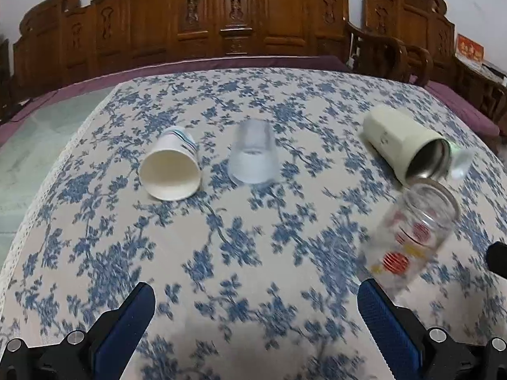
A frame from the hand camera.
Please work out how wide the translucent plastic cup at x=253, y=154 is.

2.2in

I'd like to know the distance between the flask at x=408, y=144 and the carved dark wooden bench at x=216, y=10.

48.6in

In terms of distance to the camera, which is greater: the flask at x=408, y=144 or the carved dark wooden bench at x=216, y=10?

the carved dark wooden bench

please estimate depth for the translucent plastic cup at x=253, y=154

11.5in

